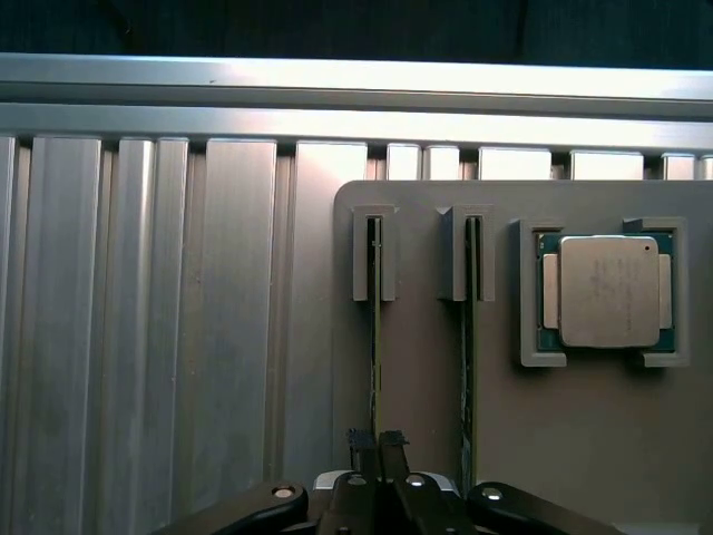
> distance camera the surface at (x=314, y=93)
~19.4 centimeters
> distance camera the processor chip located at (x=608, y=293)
~16.6 centimeters
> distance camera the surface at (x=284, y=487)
~9.0 centimeters
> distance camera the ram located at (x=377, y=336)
~15.7 centimeters
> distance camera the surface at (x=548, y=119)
~19.2 centimeters
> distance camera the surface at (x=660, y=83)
~19.0 centimeters
